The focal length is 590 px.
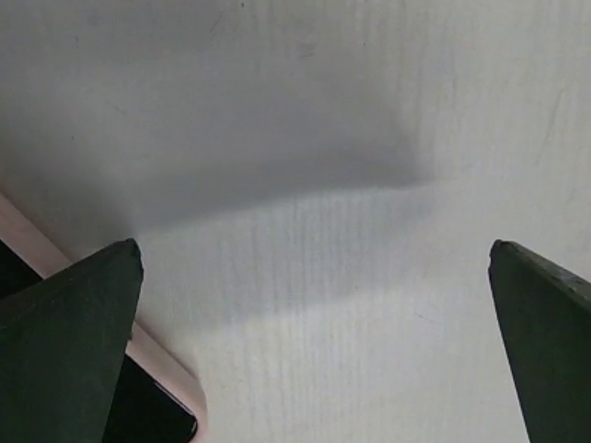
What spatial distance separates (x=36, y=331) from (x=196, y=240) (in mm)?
65

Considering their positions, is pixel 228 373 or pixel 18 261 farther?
pixel 228 373

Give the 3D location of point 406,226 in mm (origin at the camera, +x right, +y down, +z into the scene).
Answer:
(33, 1, 175)

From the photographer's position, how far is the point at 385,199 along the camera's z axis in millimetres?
168

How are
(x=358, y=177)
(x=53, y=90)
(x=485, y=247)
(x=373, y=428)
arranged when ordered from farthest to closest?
(x=373, y=428), (x=485, y=247), (x=358, y=177), (x=53, y=90)

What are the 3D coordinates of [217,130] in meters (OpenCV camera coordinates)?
(-0.019, -0.023, 0.146)

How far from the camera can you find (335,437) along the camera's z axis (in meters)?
0.216

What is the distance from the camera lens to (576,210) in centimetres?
18.7

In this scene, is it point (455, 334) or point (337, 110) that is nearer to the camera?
point (337, 110)

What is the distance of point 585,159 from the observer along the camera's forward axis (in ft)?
0.582

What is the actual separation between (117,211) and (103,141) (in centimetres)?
1.9

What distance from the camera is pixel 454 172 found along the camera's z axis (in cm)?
16.9

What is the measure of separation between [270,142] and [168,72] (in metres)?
0.031

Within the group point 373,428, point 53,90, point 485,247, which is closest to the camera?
point 53,90

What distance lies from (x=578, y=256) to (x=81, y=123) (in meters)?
0.163

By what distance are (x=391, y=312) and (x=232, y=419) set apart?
0.063m

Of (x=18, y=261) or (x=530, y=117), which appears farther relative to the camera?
(x=530, y=117)

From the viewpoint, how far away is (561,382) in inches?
4.13

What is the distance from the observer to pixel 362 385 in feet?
0.673

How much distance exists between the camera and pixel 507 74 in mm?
156

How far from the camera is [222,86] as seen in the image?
14.0cm

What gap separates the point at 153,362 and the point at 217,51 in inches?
3.47

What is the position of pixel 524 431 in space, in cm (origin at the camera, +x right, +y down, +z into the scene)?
(9.5, 8.7, 24.3)
